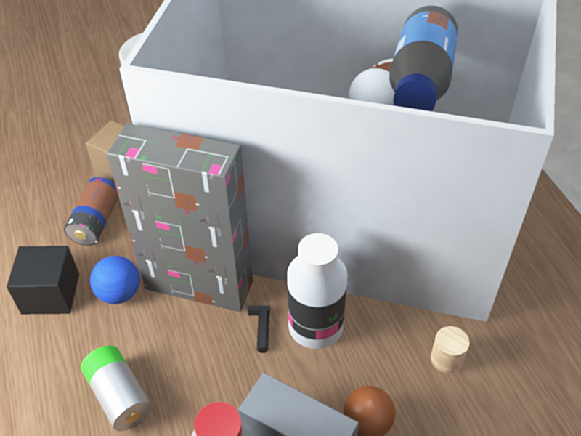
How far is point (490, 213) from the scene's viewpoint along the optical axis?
1.727 feet

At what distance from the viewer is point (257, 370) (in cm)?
59.9

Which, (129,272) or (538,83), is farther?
(129,272)

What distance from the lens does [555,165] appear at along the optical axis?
1.66 metres

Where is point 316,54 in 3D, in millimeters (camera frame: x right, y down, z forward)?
(25, -160, 700)

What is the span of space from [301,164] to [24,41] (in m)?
0.54

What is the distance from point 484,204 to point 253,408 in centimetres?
22.4

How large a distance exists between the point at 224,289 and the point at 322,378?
111 mm

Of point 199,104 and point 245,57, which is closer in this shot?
point 199,104

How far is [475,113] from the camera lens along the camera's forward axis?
27.80 inches

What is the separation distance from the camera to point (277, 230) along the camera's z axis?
60.5 cm

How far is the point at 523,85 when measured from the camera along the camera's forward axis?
630 mm

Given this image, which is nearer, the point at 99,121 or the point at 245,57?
the point at 245,57

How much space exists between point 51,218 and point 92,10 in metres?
0.36

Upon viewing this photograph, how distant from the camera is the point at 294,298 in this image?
0.57 m

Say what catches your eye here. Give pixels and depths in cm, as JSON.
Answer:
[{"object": "battery", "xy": [91, 211], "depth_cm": 67.5}, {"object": "block", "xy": [43, 280], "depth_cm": 60.8}]

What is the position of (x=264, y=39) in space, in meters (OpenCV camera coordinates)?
(-0.025, -0.175, 0.703)

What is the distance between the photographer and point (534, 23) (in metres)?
0.62
